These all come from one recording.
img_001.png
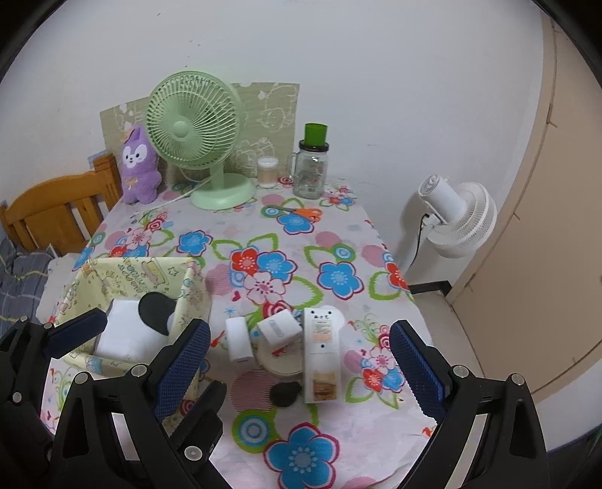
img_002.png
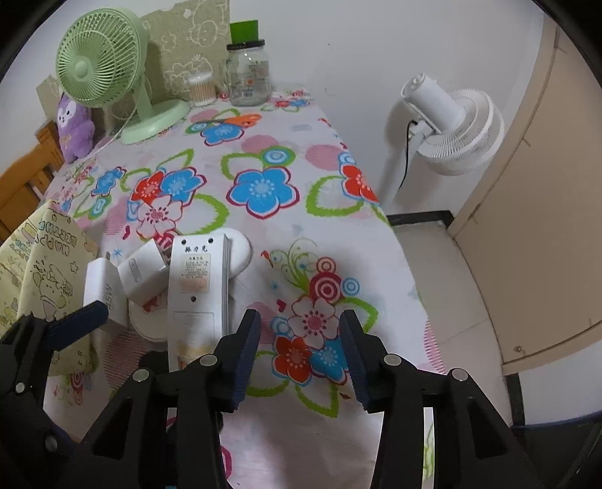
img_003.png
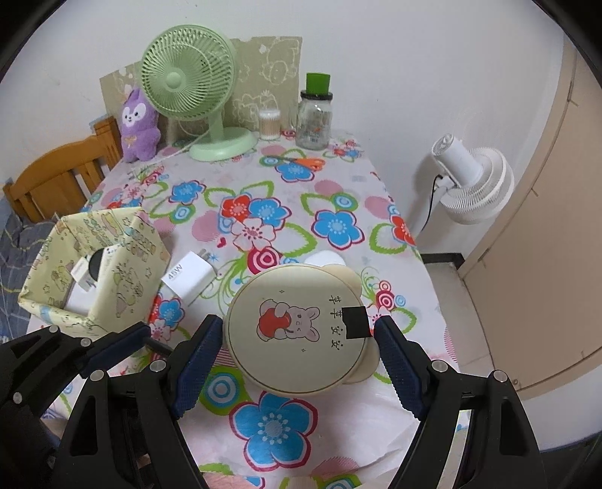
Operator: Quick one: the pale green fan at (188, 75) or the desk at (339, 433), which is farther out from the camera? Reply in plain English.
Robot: Of the pair the desk at (339, 433) and the pale green fan at (188, 75), the one farther out is the pale green fan.
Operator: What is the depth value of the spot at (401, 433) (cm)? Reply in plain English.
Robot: The range from the camera to the spot at (401, 433) is 17.4 cm.
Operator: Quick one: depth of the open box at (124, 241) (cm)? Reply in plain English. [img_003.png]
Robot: The estimated depth of the open box at (124, 241) from the camera is 19.2 cm.
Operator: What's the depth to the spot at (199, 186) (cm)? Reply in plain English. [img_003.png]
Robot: The range from the camera to the spot at (199, 186) is 40.5 cm.
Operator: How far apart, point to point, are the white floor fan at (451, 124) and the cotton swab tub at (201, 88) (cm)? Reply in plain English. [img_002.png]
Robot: The real-world distance between the white floor fan at (451, 124) and the cotton swab tub at (201, 88) is approximately 58.5 cm.
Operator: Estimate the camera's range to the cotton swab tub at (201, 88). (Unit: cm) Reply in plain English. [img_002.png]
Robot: The distance from the camera to the cotton swab tub at (201, 88) comes out to 36.7 cm.
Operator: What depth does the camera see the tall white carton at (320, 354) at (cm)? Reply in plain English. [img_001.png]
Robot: Along the camera's viewing axis, the tall white carton at (320, 354) is 25.9 cm out.
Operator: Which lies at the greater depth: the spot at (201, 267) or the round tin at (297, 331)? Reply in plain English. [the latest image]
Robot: In terms of distance to the camera, between the spot at (201, 267) and the round tin at (297, 331) the larger belongs to the spot at (201, 267).
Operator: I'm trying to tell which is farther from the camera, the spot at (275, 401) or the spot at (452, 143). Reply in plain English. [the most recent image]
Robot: In terms of distance to the camera, between the spot at (275, 401) and the spot at (452, 143) the larger belongs to the spot at (452, 143).
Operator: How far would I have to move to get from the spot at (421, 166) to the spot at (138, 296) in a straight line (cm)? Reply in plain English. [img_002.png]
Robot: The spot at (421, 166) and the spot at (138, 296) are 98.8 cm apart.
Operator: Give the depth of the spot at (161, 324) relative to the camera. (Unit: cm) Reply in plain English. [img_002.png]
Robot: The spot at (161, 324) is at a depth of 16.3 cm.
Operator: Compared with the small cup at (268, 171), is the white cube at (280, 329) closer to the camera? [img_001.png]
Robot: Yes.
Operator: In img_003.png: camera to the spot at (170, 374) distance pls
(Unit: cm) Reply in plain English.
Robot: The spot at (170, 374) is at a depth of 6.7 cm.
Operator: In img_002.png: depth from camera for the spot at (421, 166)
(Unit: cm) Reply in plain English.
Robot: The spot at (421, 166) is at a depth of 80.0 cm.
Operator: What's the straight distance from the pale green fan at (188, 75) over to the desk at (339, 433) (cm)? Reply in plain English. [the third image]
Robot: Between the pale green fan at (188, 75) and the desk at (339, 433), the distance is 55.3 cm.
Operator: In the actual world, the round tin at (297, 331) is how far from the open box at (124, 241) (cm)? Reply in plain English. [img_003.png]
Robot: The round tin at (297, 331) and the open box at (124, 241) are 20.7 cm apart.
